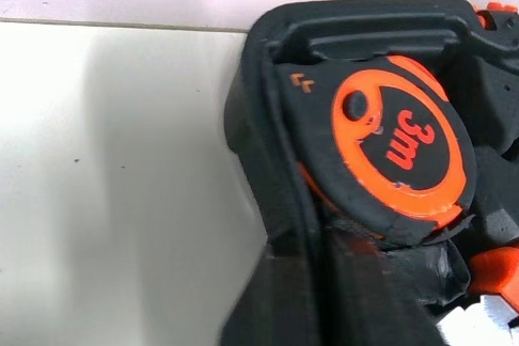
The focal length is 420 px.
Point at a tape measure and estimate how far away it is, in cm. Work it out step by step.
Location: (381, 142)
Endpoints: (352, 62), (418, 243)
Apparent size = sqrt((418 - 352)^2 + (243 - 62)^2) = 193 px
Real size: about 5.0 cm
Depth = focal length * real size / apparent size = 420 * 5.0 / 193 = 10.9 cm
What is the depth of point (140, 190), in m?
0.114
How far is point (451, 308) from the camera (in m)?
0.109
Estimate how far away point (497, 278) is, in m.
0.110
